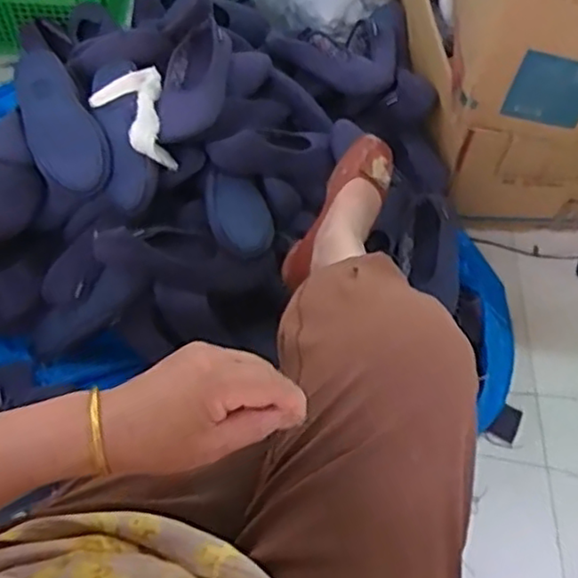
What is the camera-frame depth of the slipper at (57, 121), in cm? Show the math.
Opposite edges: (23, 53), (92, 192)
Real span parallel to the image plane ≈ 23.2 cm
Span in the image = √((92 − 23)² + (192 − 53)²) = 155 px
Focal length ≈ 670 px
Distance = focal length × real span / span in the image = 670 × 23.2 / 155 = 100.3 cm
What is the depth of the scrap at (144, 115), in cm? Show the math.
Opposite edges: (152, 66), (172, 170)
Real span parallel to the image plane ≈ 15.7 cm
Span in the image = √((172 − 152)² + (170 − 66)²) = 106 px
Distance = focal length × real span / span in the image = 670 × 15.7 / 106 = 99.2 cm
